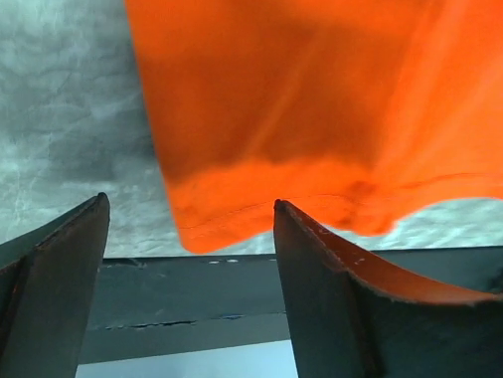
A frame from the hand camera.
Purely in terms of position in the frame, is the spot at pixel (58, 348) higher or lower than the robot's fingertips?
lower

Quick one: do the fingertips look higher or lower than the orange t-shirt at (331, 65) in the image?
lower

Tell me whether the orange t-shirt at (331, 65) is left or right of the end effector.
right

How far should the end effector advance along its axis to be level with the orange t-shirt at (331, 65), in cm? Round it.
4

